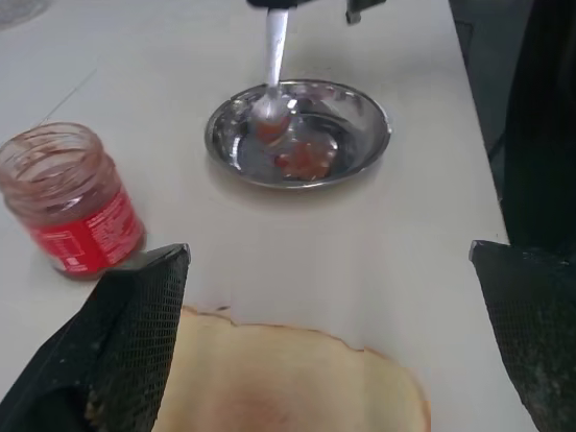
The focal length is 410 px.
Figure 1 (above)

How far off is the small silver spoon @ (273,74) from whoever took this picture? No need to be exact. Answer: 313 mm.
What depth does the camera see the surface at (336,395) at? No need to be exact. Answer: 184 mm.
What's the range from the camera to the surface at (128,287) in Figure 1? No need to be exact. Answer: 71 mm.
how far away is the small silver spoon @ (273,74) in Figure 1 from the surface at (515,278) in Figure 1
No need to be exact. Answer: 267 mm.
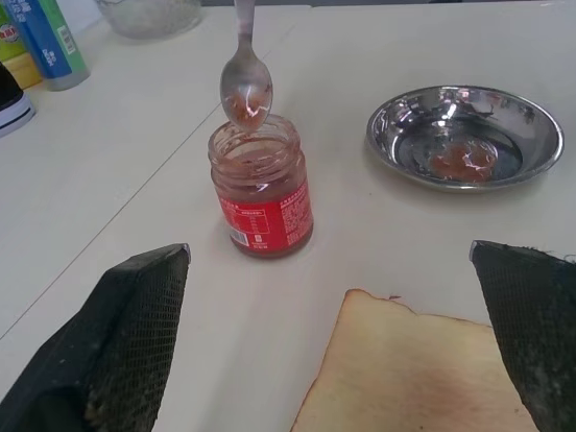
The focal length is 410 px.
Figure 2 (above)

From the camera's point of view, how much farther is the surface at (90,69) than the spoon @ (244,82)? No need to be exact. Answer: 371 mm.
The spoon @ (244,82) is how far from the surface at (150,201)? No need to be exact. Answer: 163 mm.
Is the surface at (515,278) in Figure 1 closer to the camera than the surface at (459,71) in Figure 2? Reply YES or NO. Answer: YES.
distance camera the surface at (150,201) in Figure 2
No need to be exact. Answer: 333 mm.
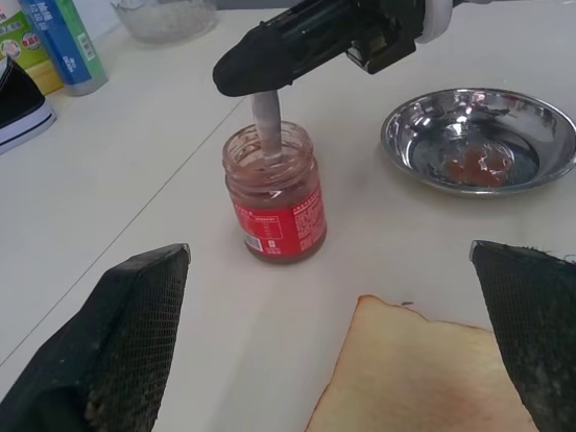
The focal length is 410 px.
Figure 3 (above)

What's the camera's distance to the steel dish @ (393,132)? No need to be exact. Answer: 329 mm.
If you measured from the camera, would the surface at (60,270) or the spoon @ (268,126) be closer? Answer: The spoon @ (268,126).
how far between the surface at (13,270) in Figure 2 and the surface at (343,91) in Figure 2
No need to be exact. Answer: 331 mm.
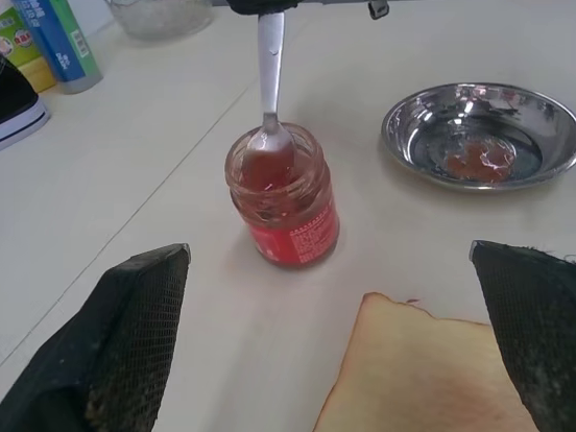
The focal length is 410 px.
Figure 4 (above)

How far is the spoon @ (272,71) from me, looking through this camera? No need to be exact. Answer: 215 mm.
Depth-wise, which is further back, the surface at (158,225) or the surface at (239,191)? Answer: The surface at (158,225).
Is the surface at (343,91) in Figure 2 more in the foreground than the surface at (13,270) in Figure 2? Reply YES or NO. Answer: NO.
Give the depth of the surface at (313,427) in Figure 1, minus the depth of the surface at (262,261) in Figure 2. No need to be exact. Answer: -94 mm.
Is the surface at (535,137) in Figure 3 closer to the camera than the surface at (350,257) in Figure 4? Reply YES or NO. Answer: NO.
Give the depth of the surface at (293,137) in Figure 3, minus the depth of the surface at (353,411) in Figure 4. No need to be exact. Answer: 62 mm.
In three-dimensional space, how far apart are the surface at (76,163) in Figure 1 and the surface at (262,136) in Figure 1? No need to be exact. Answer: 155 mm.
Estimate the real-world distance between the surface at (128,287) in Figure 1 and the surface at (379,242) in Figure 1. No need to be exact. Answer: 206 mm.
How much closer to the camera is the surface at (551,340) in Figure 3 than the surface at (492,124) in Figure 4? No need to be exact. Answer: 258 mm.
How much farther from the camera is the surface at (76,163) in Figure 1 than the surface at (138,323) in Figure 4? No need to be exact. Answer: 138 mm.
